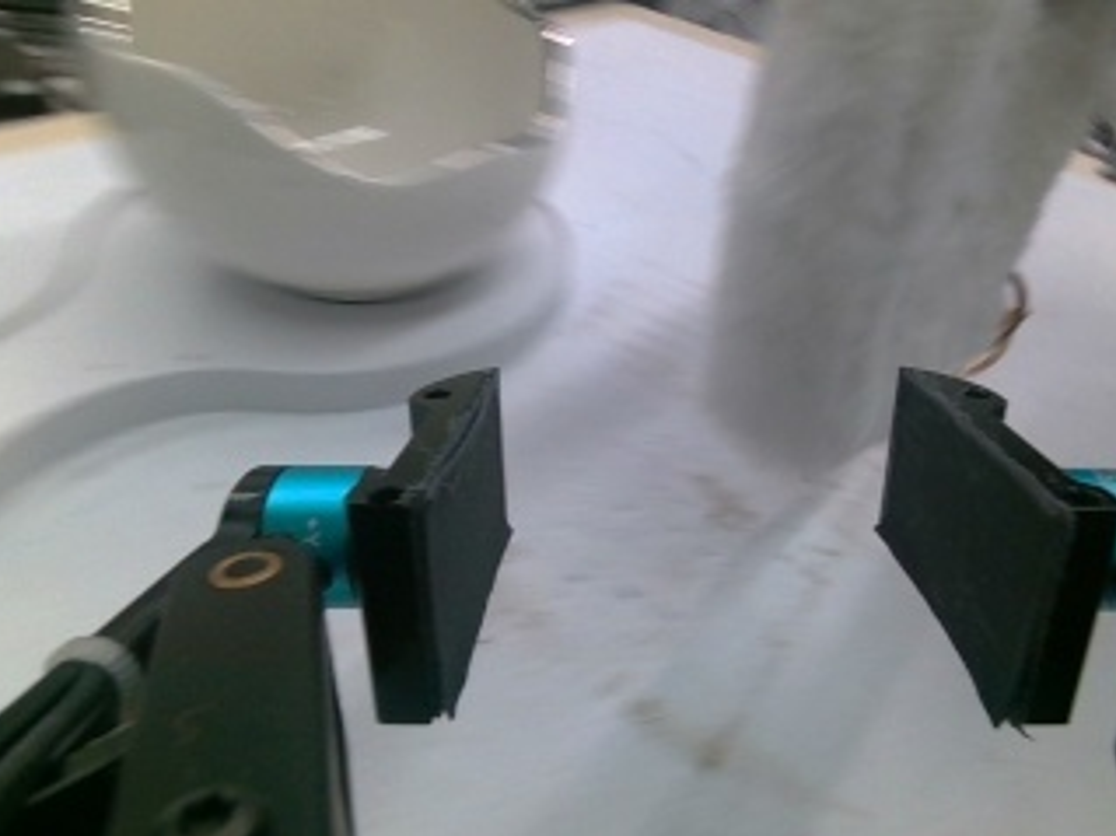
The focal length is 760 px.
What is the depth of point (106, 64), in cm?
18.5
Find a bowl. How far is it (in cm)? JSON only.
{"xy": [337, 127], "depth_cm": 28.4}
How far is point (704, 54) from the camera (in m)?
0.628
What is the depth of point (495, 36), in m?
0.262
